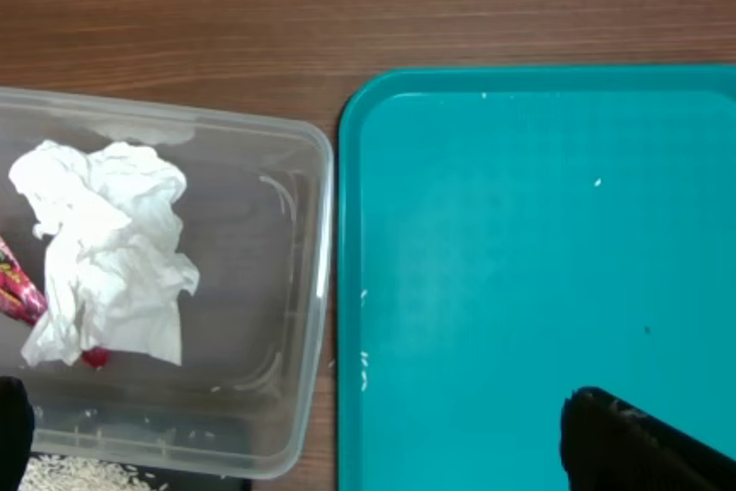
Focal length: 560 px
How far would the fingers have to move in a straight line to touch the teal tray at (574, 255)?
Roughly 34.2 centimeters

How far left/right must the TCP travel to sit in line with the tissue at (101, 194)?
Left: 12.5 centimeters

Is the gripper going to be short of the tissue even after moving 60 centimeters in the direction it points?
Nope

